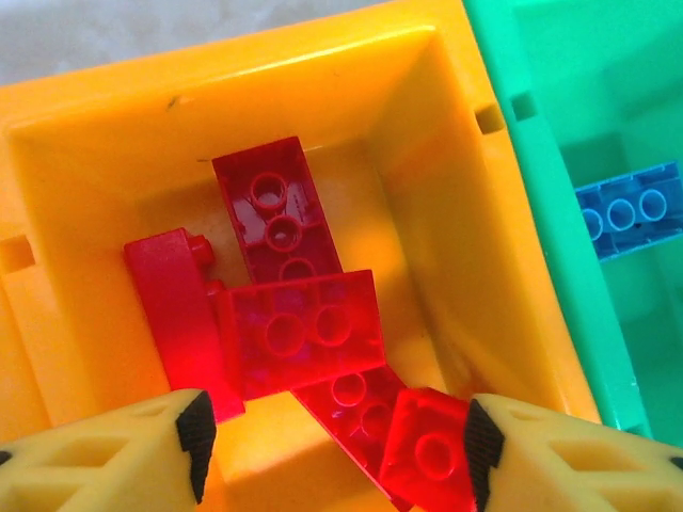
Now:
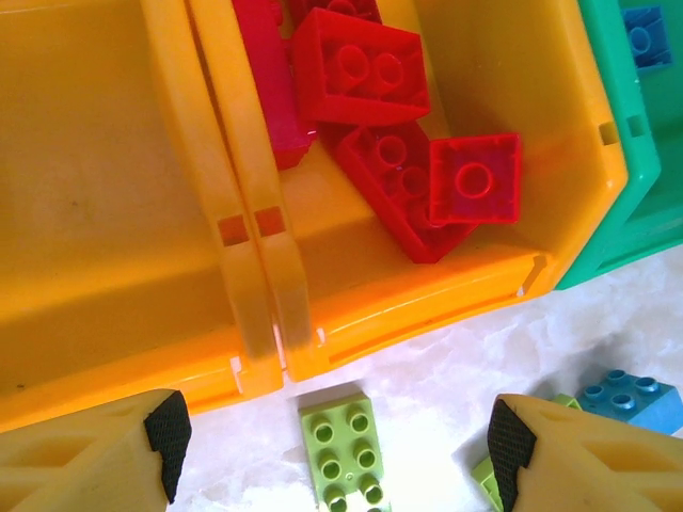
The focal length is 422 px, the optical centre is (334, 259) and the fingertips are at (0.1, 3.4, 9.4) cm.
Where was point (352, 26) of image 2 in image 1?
[283, 291]
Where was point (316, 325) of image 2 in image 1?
out of view
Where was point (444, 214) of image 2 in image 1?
[400, 486]
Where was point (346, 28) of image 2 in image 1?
[274, 297]
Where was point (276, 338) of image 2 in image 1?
out of view
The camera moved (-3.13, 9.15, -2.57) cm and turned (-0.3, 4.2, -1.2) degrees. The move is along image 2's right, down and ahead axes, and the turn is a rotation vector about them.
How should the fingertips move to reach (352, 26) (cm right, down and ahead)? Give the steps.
Same point in image 1: (283, 291)
Lens distortion: small
Corrected for the turn = (283, 291) rotated by (0.3, -4.2, 1.2) degrees = (251, 288)
Shift in y = 288 - 26 = 262 px
Pixels from centre = 288 - 259 = 29 px
Depth = (focal length * move down - pixels from centre * move ahead) / shift = (422 * 9.15 - 29 * (-2.57)) / 262 = (3861.3 - (-74.53)) / 262 = 3935.83 / 262 = 15.0 cm
Right of the camera = (x - centre x) * depth / focal length = (352 - 334) * 15.0 / 422 = 0.6 cm
Down from the camera = (y - centre y) * depth / focal length = (26 - 259) * 15.0 / 422 = -8.3 cm
From the fingertips = (right, down, depth) - fingertips = (0.6, -8.3, 15.0) - (0.1, 3.4, 9.4) = (0.5, -11.7, 5.6) cm
Between the fingers? no
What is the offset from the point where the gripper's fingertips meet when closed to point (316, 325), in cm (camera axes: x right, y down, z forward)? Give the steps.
Same point in image 1: out of view, so can't triangulate
Estimated depth ~ 14.5 cm
Right of the camera = (x - centre x) * depth / focal length = (316 - 334) * 14.5 / 422 = -0.6 cm
Down from the camera = (y - centre y) * depth / focal length = (325 - 259) * 14.5 / 422 = 2.3 cm
From the fingertips = (right, down, depth) - fingertips = (-0.6, 2.3, 14.5) - (0.1, 3.4, 9.4) = (-0.7, -1.1, 5.1) cm
Between the fingers? no
